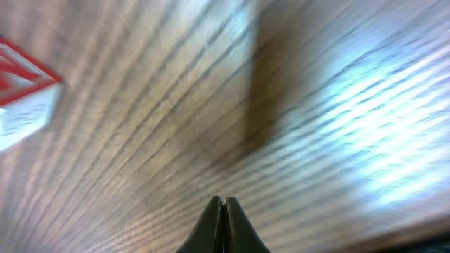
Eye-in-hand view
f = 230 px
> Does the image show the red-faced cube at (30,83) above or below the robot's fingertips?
above
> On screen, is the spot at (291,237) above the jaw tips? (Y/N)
N
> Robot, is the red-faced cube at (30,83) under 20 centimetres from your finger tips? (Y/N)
Y
